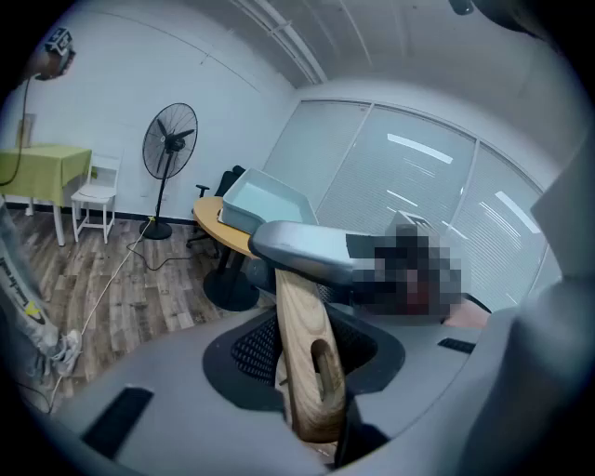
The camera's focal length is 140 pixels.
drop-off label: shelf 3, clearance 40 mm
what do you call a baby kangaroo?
A joey

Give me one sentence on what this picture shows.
A fisheye view of a room with a wood-look floor, a black standing fan, a table with a green cloth, a white chair and a round table holding a pale bin, with grey robot parts and a wooden piece up close.

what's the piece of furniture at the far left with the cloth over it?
It's a table covered with a green tablecloth.

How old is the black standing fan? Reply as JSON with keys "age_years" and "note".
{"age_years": null, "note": "can't tell the fan's age from a photo"}

Please give distance of the spot at (297, 177) from the point at (310, 366). [metres] Answer in JSON.
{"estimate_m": 1.63}

Is the spot at (360, 148) nearer than 0.7 metres to the camera or not? Answer in JSON.
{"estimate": false}

what is distance of the point at (310, 366) to the camera
[metres] Answer in JSON.
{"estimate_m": 0.06}

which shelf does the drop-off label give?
Shelf 3

